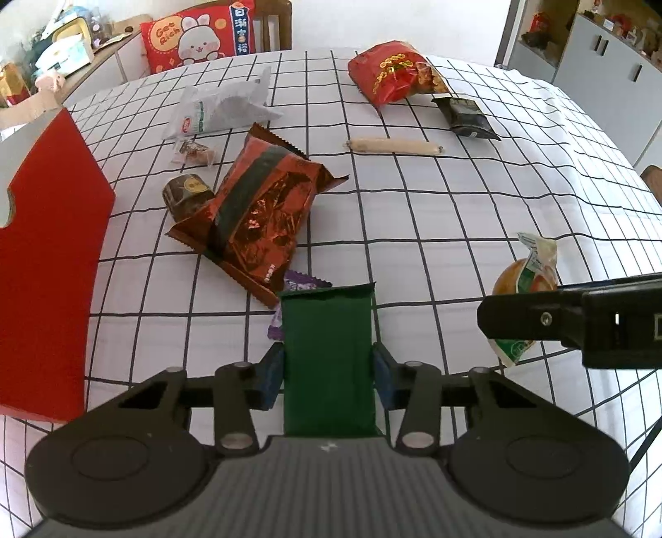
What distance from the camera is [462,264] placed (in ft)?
0.65

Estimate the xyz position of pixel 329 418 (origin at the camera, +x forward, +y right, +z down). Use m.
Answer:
(0.132, 0.000, 0.066)

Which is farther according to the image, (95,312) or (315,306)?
(95,312)

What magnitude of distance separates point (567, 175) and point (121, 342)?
1.392 ft

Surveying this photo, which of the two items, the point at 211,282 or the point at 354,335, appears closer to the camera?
the point at 354,335

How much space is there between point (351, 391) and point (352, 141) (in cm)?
20.0

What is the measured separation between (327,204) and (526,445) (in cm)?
19.7

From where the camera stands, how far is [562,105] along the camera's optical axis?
14.02 inches

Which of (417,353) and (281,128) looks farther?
(281,128)

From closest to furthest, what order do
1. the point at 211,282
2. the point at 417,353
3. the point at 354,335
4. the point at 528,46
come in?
the point at 354,335 → the point at 417,353 → the point at 211,282 → the point at 528,46

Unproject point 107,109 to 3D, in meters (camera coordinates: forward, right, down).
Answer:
(0.327, -0.332, -0.251)

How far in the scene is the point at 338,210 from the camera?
0.711 feet

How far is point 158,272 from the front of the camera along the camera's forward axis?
191mm

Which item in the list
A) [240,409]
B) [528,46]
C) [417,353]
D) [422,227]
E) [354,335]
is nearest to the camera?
[240,409]

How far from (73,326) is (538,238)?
28.1 cm

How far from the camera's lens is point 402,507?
4.0 cm

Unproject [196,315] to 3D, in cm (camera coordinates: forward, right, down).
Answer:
(17.7, -8.1, 2.4)

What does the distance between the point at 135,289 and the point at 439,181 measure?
24.7 centimetres

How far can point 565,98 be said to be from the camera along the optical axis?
0.38 meters

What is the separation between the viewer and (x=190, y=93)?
264 millimetres

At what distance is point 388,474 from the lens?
0.05 m

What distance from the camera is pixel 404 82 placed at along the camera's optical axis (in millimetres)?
262

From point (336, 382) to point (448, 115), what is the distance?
274mm
